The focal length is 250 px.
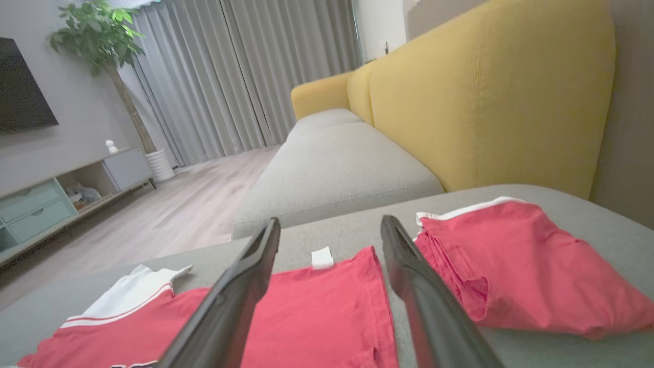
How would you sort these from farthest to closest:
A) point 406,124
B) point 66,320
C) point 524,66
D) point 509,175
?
point 406,124 → point 509,175 → point 524,66 → point 66,320

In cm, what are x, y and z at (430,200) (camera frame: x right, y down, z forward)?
(18.3, -0.6, 44.6)

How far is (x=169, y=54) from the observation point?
3.170 meters

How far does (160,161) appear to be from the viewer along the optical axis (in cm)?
298.3

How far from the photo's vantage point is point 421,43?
0.704 meters

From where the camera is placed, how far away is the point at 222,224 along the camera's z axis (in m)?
1.489

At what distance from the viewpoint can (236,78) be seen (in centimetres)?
331.4

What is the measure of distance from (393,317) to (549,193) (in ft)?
1.183

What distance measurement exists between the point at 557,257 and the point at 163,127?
4.327 m

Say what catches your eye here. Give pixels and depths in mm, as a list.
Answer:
- yellow backrest (486, 92): 472 mm

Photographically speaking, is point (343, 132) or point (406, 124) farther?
point (343, 132)

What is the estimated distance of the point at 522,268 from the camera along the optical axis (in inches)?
8.00

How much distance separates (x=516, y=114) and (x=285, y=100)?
3.345m

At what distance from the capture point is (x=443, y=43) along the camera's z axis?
0.559 metres

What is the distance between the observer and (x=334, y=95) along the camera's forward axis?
2605 mm

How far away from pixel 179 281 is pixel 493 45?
662 mm

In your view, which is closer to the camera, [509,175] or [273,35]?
[509,175]

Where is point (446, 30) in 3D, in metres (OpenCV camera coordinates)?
(0.274, -0.399, 0.567)
